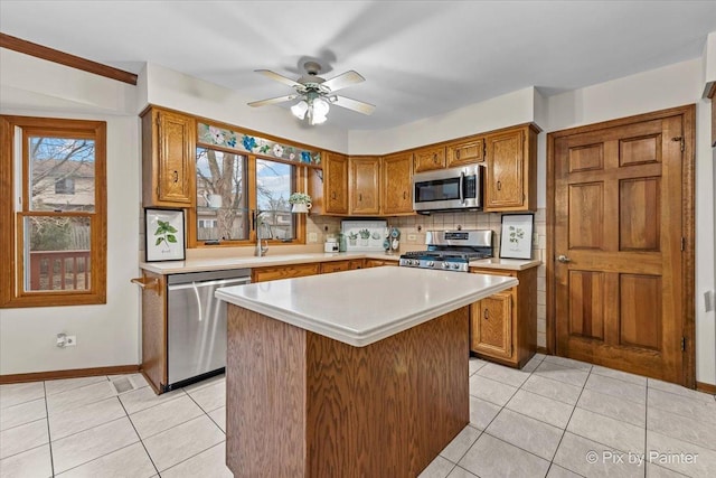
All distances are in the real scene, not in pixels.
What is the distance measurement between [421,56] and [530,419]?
8.75 feet

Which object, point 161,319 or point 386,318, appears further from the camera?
point 161,319

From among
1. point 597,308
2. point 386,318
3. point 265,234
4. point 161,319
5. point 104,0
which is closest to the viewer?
point 386,318

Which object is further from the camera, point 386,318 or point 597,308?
point 597,308

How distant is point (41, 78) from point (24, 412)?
2.36 m

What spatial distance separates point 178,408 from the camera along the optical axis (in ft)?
7.23

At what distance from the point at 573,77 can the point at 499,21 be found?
1208 millimetres

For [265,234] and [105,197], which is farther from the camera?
[265,234]

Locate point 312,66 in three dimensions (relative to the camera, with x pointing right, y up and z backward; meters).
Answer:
(-0.36, 1.36, -2.54)

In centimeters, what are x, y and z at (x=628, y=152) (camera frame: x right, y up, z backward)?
(232, 74, -277)

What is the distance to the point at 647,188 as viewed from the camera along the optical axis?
269 centimetres

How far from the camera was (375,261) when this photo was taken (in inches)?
151

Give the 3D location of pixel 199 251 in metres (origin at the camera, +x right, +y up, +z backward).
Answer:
(-1.52, -0.12, -3.10)

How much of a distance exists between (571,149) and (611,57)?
80 cm

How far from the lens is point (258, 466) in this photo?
136 centimetres

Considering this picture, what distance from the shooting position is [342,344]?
4.08 ft

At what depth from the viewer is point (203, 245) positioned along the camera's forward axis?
3156mm

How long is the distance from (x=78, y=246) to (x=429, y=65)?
3320 mm

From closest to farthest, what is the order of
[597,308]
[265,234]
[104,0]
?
1. [104,0]
2. [597,308]
3. [265,234]

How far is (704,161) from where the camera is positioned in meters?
2.45

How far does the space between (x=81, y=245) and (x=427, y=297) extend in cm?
304

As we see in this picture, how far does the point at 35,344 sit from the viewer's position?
2590 mm

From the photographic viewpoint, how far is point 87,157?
9.16 feet
